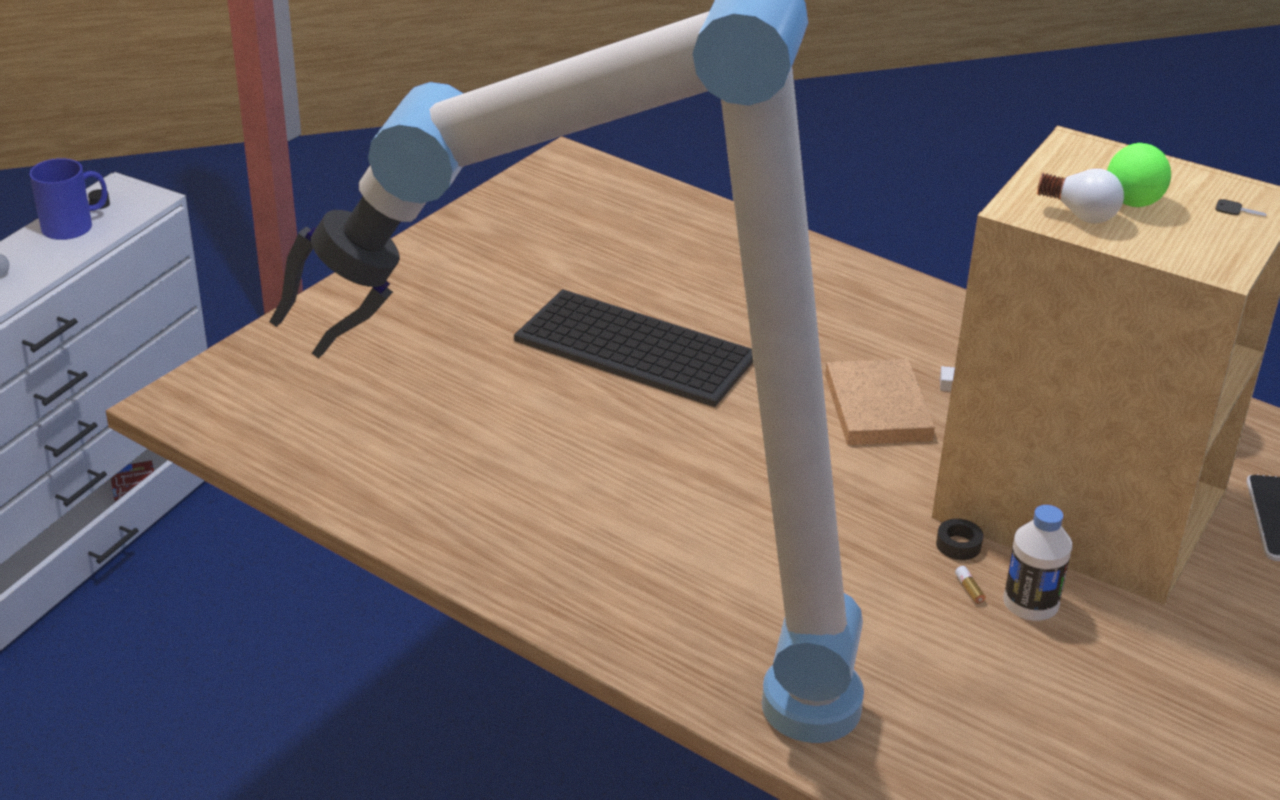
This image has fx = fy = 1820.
closest to cam between the surface at (85, 163) and the bottle @ (1038, 566)?
(A) the surface at (85, 163)
(B) the bottle @ (1038, 566)
(B) the bottle @ (1038, 566)
Give me the range from the camera to the battery @ (970, 585).
(A) 391cm
(B) 205cm
(B) 205cm
Distance from camera: which is greater, the surface at (675, 329) or the surface at (692, 71)?
(A) the surface at (692, 71)
(B) the surface at (675, 329)
(B) the surface at (675, 329)
